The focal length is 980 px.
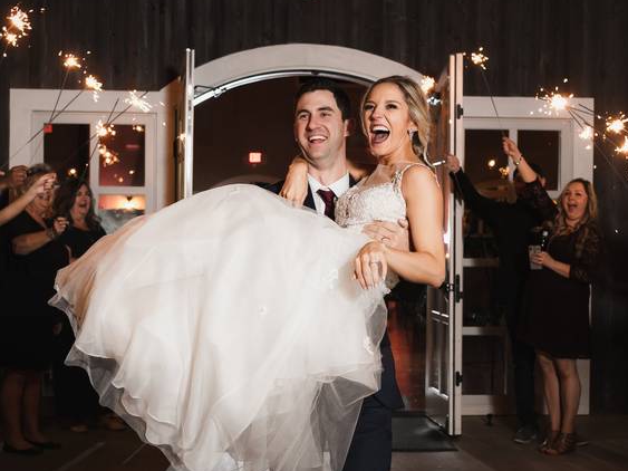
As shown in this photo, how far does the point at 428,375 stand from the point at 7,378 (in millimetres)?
3063

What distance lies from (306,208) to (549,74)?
5.03 m

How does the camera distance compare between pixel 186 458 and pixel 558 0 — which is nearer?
pixel 186 458

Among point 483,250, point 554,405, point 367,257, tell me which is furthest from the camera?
point 483,250

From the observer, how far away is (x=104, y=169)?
719 centimetres

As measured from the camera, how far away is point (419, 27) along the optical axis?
732cm

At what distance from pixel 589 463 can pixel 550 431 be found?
41 centimetres

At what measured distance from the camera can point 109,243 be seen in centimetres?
273

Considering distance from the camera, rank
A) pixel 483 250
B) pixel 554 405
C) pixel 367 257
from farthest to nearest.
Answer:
pixel 483 250 > pixel 554 405 > pixel 367 257

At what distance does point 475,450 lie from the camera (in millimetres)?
5977

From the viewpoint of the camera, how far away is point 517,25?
739cm

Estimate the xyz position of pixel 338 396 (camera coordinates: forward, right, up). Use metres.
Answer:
(2.53, 0.06, -0.41)

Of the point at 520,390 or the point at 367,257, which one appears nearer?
the point at 367,257

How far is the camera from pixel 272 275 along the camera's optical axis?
8.24 ft

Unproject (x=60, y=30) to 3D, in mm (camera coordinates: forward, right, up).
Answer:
(7135, -1843, 1490)

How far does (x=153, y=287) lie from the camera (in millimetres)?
2554

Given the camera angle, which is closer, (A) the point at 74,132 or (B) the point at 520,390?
(B) the point at 520,390

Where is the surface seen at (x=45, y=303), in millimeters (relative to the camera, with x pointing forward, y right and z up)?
(5595, -1535, -385)

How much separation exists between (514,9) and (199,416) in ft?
18.6

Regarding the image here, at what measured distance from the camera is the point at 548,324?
19.2ft

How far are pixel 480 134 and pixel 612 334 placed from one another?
1.78 m

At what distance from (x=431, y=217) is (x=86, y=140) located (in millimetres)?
5123

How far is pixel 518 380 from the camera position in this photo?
6250mm
